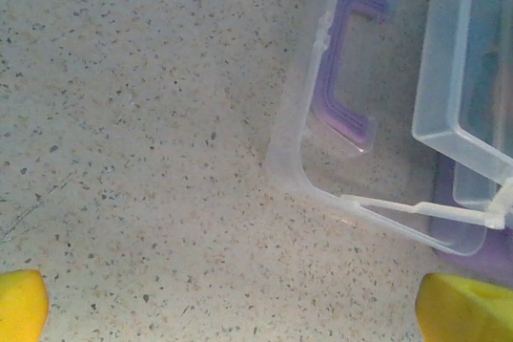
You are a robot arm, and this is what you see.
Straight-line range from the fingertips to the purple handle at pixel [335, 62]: 24.2 centimetres.
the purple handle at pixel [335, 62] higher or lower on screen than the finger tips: Higher.
